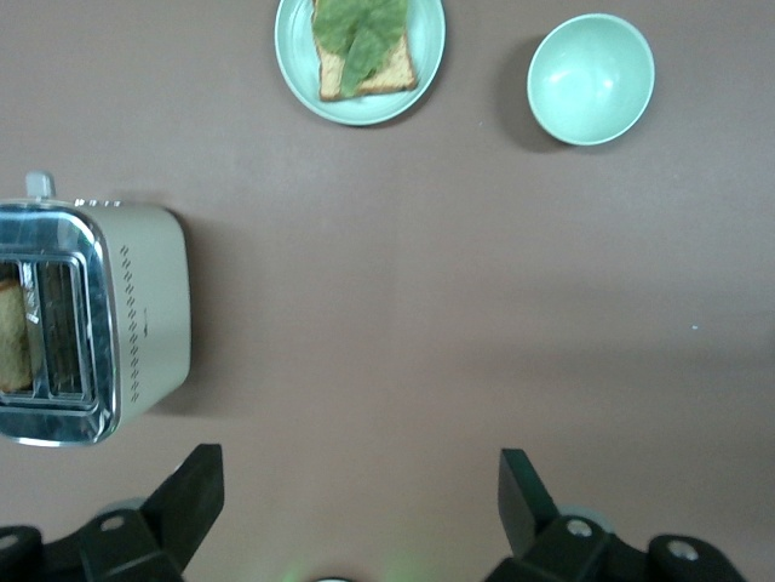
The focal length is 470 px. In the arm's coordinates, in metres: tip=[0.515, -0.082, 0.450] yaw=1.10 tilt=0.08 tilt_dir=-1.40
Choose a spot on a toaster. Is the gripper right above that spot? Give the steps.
Toaster: pixel (95, 300)
Spot straight below the gripper: (404, 297)
Error right in the image ≈ -0.295 m
Error up in the image ≈ 0.024 m
Image right, in the arm's axes = (cos(yaw), sin(yaw)) = (cos(1.10), sin(1.10)) = (0.454, 0.891)
Image up, in the arm's axes = (-sin(yaw), cos(yaw)) = (-0.891, 0.454)
Move = error right · image right + error up · image up = -0.295 · (0.454, 0.891) + 0.024 · (-0.891, 0.454) = (-0.155, -0.252) m
Goal = tip + move = (0.515, -0.082) + (-0.155, -0.252) = (0.360, -0.334) m
Distance to move = √((-0.155)² + (-0.252)²) = 0.296 m
Lined up (within 0.02 m)? 0.296 ≥ 0.02, so no
